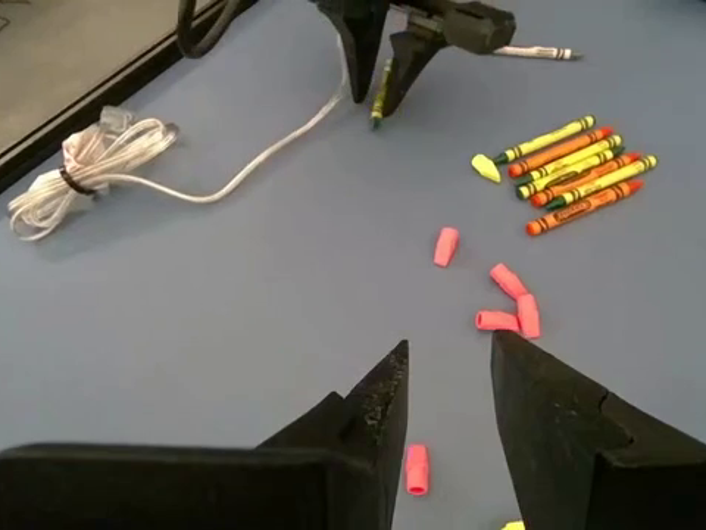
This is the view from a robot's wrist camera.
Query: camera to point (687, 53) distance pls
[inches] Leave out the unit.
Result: 15.3
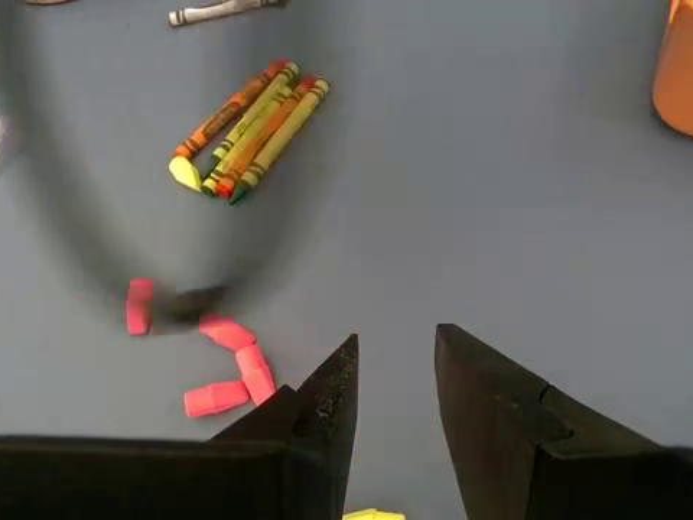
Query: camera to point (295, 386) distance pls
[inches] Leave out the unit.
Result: 7.6
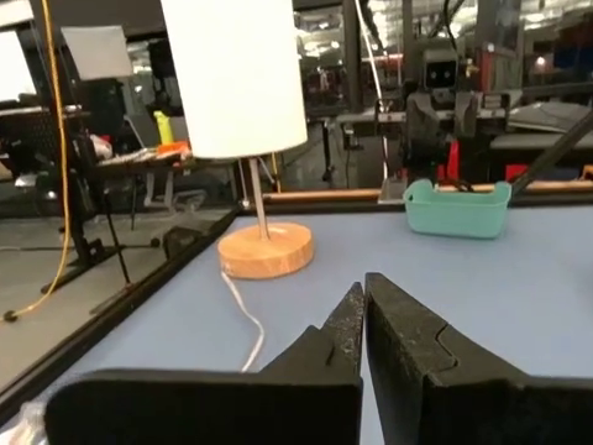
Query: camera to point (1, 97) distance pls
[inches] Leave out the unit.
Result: 150.7
